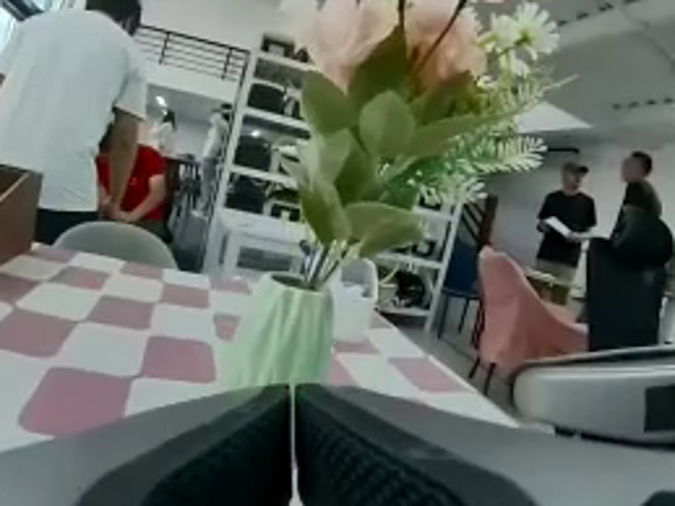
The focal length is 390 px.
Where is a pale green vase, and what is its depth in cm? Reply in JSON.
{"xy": [285, 335], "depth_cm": 17.9}
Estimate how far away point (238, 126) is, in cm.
271.5
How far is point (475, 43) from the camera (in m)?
0.174
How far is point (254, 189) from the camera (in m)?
2.917
